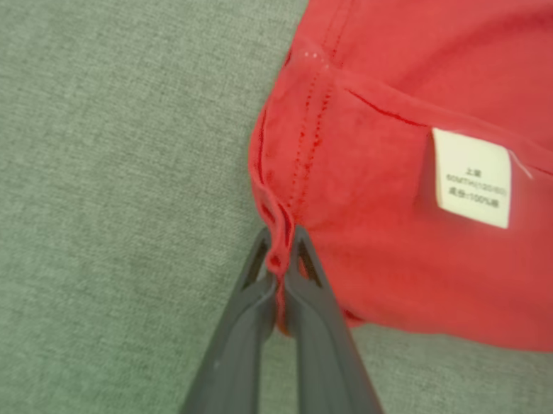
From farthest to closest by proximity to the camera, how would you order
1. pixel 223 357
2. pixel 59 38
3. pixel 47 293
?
pixel 59 38, pixel 47 293, pixel 223 357

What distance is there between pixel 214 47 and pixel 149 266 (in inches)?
3.24

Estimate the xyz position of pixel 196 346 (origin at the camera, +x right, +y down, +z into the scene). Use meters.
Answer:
(-0.025, 0.043, 0.103)

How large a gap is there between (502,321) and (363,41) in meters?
0.12

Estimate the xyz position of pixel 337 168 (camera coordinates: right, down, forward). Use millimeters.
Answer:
(21, -13, 121)

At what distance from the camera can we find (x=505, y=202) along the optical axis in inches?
4.45

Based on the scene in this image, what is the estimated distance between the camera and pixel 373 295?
11.5 cm

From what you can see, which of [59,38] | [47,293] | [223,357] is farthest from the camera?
[59,38]

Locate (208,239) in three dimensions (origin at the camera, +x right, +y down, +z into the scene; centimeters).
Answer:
(-2.2, 1.0, 11.1)

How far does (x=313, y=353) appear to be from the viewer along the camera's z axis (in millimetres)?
66

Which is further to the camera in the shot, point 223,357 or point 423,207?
point 423,207

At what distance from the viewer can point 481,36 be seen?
0.16 metres

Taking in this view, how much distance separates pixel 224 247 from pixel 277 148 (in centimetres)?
3.9

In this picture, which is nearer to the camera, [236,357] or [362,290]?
[236,357]

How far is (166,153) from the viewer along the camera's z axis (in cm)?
11.5

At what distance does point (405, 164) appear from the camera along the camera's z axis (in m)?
0.13

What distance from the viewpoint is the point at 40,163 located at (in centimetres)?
10.7

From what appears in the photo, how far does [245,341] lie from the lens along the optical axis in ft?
0.22

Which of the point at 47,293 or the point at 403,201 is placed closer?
the point at 47,293

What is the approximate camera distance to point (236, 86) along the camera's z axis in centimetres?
12.6

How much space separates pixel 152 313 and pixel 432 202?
0.10 meters

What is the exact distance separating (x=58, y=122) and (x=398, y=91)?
12.2 cm
